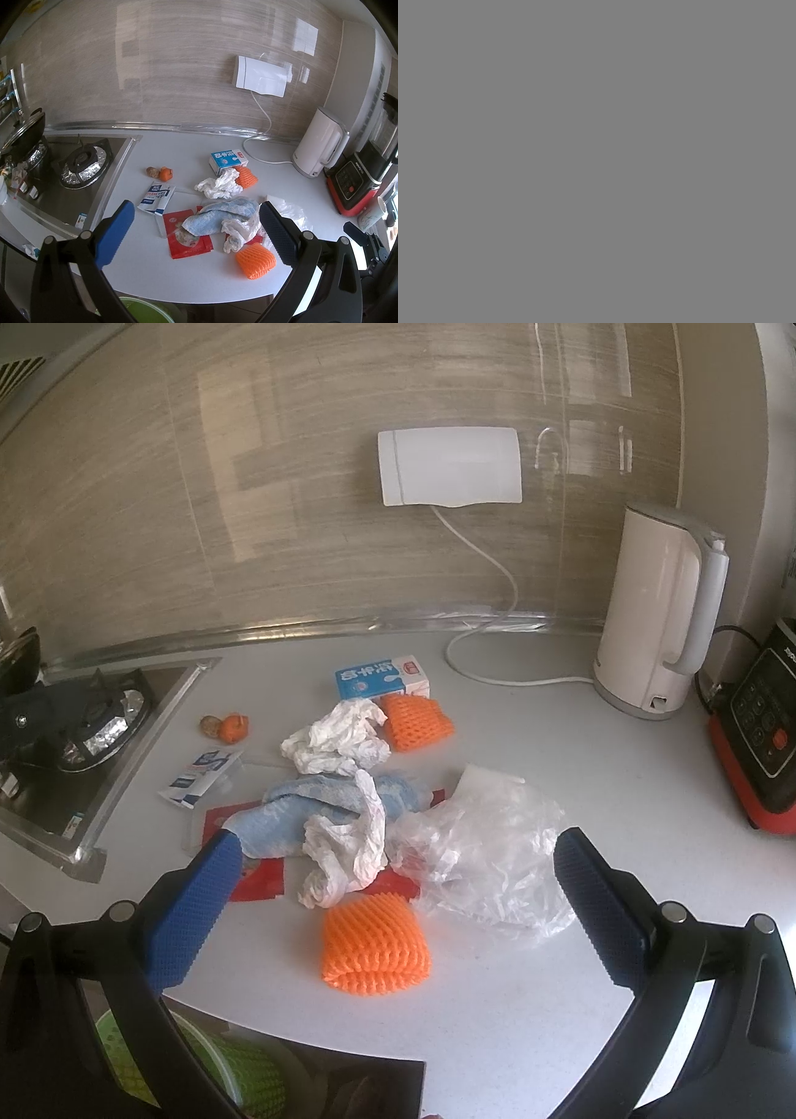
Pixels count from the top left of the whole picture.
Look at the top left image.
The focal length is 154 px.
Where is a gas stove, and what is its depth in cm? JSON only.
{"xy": [82, 164], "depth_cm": 39.3}
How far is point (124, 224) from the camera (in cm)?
8.9
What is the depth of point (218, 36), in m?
0.370
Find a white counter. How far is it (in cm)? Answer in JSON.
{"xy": [189, 278], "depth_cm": 24.9}
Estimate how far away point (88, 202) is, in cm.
33.6
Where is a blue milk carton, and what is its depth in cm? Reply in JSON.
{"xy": [228, 160], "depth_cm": 45.5}
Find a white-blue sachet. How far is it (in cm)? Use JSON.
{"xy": [157, 197], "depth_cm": 37.3}
